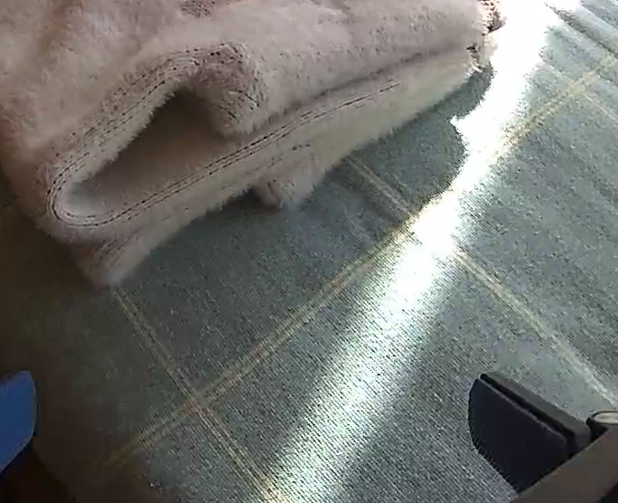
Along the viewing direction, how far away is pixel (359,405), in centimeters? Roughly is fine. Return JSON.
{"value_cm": 27}
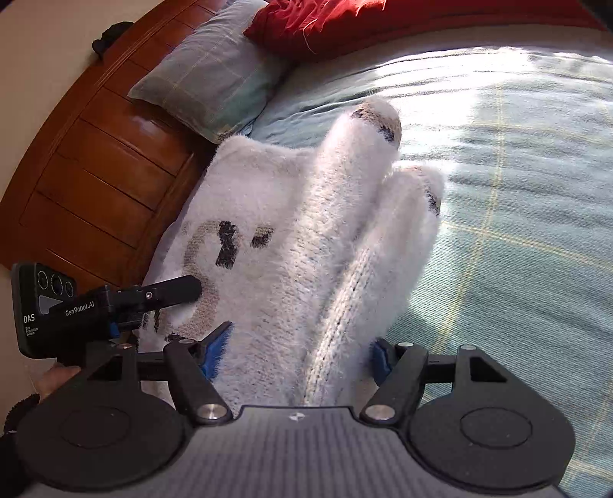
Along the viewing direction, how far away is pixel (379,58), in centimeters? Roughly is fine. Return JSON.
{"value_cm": 45}
